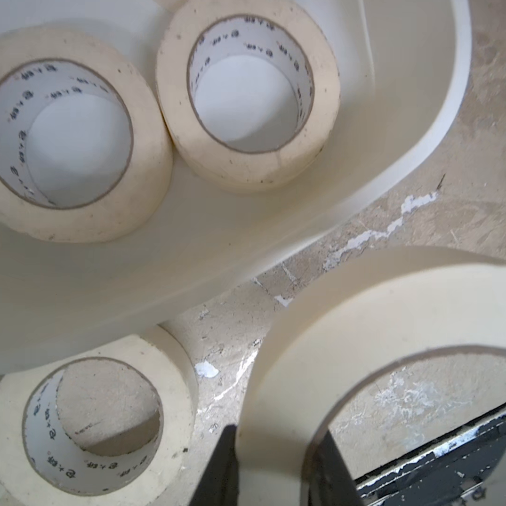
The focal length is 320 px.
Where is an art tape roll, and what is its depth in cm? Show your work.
Location: (232, 20)
Endpoints: (156, 89), (340, 89)
Size in pixels = 340 - 156 = 184 px
Actual size ≈ 11.5 cm
Distance from the camera = focal length × actual size / size in pixels = 320 × 11.5 / 184 = 20.0 cm
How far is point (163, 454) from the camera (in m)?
0.200
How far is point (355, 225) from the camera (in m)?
0.255
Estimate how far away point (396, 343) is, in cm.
7.3
